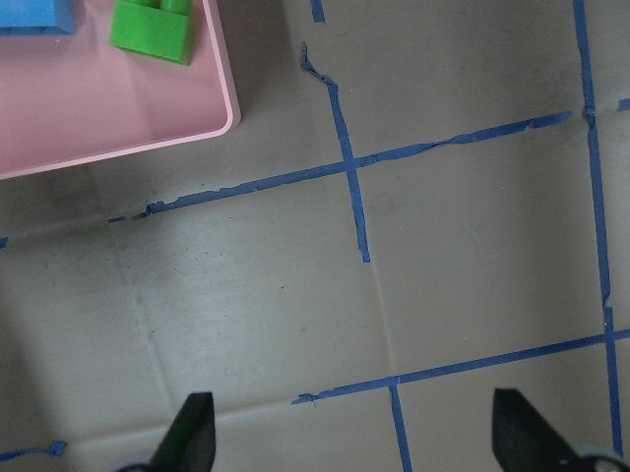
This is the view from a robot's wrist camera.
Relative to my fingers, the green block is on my left.
